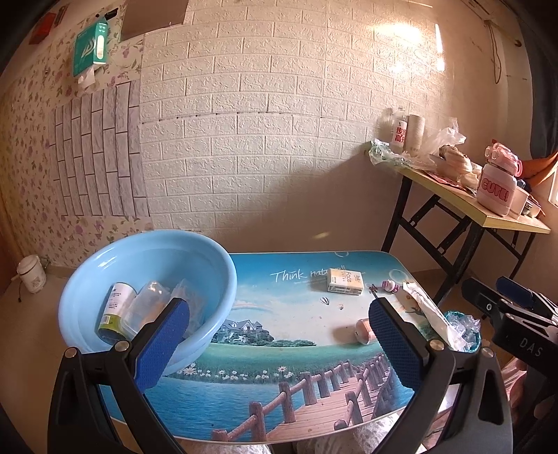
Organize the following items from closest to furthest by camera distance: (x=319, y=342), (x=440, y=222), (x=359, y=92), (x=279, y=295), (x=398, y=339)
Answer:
(x=398, y=339), (x=319, y=342), (x=279, y=295), (x=359, y=92), (x=440, y=222)

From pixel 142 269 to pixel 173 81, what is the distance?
2.221ft

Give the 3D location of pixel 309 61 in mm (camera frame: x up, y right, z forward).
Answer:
(623, 111, 570)

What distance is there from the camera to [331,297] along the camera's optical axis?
354mm

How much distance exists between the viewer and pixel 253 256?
0.45 meters

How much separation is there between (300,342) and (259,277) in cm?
15.3

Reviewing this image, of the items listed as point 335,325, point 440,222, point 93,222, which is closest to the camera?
point 335,325

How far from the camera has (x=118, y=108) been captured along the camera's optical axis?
55.5 centimetres

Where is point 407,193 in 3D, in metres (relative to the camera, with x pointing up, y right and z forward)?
(0.176, 0.523, 0.743)

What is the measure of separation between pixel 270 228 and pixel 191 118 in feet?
1.82

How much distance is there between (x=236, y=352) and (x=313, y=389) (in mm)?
110

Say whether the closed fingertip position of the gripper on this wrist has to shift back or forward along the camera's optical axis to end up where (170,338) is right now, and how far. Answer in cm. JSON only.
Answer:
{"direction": "back", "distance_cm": 4.6}

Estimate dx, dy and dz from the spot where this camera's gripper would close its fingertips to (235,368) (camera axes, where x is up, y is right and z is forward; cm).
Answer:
(-13.0, -5.3, 9.8)

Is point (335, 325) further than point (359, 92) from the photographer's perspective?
No

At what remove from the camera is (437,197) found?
658 millimetres

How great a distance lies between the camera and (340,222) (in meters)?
0.93

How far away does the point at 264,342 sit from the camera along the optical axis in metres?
0.27

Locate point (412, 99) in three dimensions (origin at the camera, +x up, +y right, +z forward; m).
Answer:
(0.590, 0.576, 0.643)

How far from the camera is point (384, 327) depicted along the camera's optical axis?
87 mm

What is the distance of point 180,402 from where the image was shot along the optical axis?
17.4cm

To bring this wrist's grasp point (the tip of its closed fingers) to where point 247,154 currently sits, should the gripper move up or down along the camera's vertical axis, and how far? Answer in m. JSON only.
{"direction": "up", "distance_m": 0.337}

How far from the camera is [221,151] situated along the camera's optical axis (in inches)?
28.53

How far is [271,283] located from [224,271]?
0.14 m

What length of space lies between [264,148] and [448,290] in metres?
0.80

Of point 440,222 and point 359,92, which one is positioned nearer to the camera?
point 359,92

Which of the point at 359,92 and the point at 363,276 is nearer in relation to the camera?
the point at 363,276

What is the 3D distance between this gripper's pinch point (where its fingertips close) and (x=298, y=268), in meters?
0.30
